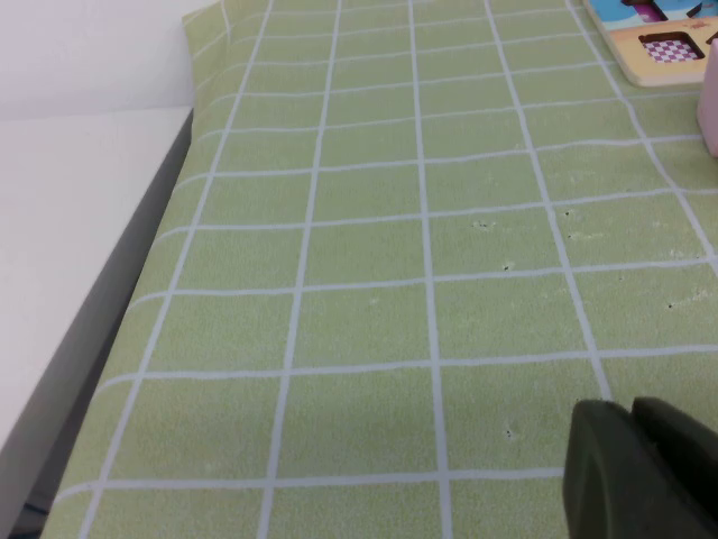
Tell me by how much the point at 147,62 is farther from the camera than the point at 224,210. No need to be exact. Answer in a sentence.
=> The difference in camera distance, the point at 147,62 minus the point at 224,210, is 305 mm.
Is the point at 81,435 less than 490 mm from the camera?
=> Yes
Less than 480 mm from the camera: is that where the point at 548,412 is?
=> Yes
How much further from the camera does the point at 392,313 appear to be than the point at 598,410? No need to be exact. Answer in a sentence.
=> The camera's distance to the point at 392,313 is greater than its distance to the point at 598,410 by 133 mm.
